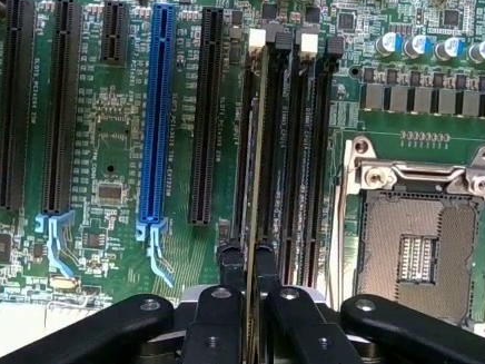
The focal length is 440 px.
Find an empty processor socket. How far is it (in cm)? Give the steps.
Pixel: (417, 248)
Edges: (363, 251), (469, 260)
Apparent size = √((469 - 363)² + (260 - 251)²) = 106 px
Physical size ≈ 4.7 cm
Distance = focal length × physical size / apparent size = 440 × 4.7 / 106 = 19.5 cm
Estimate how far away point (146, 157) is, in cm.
18.1
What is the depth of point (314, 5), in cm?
18.9
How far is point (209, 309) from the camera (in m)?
0.103
